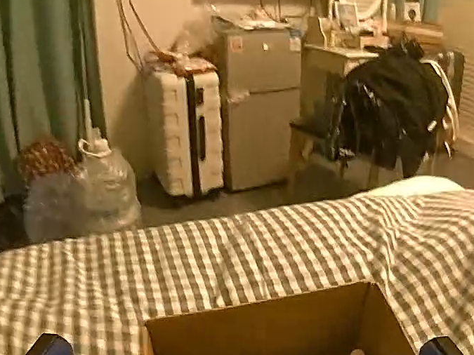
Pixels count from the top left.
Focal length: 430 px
approx. length of the small grey fridge near (259, 62) = 0.78 m
true distance the cardboard box near (259, 346) to the white suitcase near (185, 112) = 1.57 m
lens-to-cardboard box near (259, 346) distance = 0.41 m
